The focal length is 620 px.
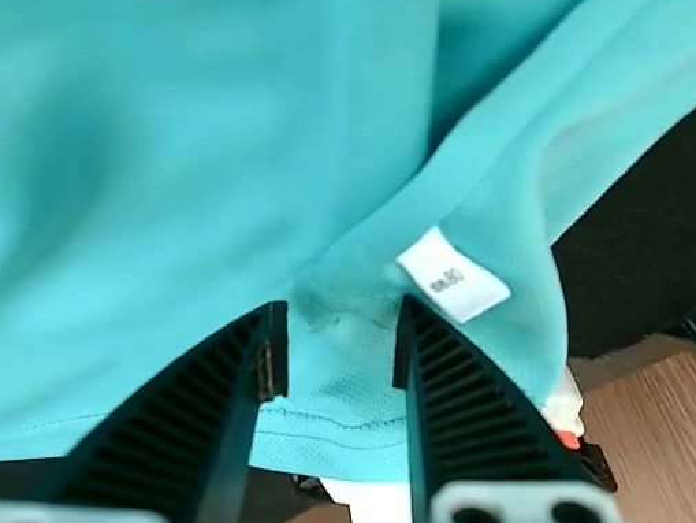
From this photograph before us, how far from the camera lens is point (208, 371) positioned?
4.25 inches

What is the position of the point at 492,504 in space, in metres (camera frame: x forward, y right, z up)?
(0.080, 0.018, -0.030)

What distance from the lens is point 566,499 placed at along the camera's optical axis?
0.263ft

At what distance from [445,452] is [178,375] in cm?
4.6

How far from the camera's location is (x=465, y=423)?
0.095 meters

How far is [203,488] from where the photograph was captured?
8.7 centimetres

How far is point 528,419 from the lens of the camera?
0.095m

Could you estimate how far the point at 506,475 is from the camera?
8.5cm

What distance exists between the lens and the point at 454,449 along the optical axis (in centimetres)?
9.1

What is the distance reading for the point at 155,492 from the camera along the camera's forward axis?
85 millimetres

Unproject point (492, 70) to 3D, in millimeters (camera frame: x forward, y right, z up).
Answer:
(125, 29, 39)

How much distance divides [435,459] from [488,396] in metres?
0.016

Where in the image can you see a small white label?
[450,275]
